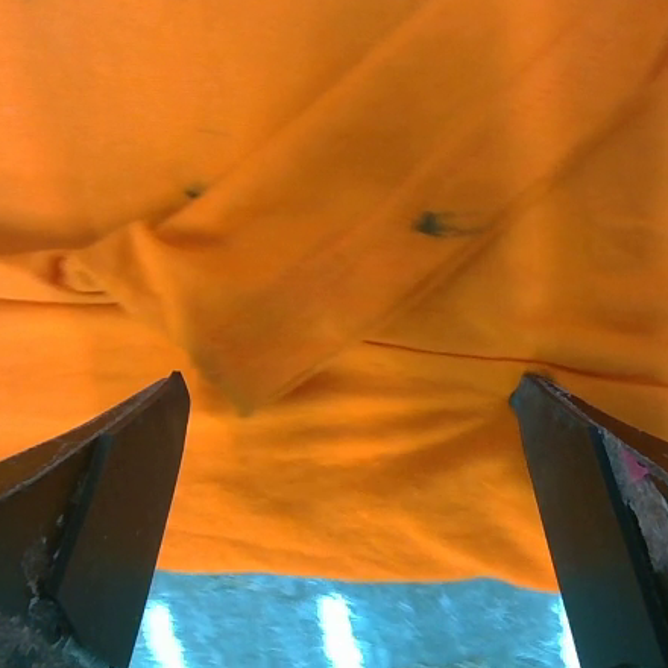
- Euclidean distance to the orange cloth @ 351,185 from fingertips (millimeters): 51
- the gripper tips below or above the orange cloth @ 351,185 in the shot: below
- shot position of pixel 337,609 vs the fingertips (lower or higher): lower
